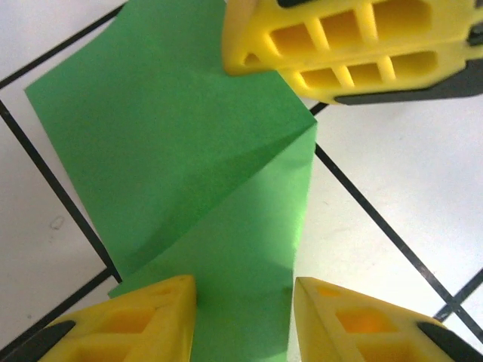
You're looking through the wrist camera. How would you move to aim straight at the green paper at pixel (167, 142)? I need it in inches.
Answer: Left: 1.2 in / up: 1.4 in.
Is the gripper going to be short of the green paper at pixel (167, 142) even after moving 3 in in the direction it points? True or false?
Answer: False.
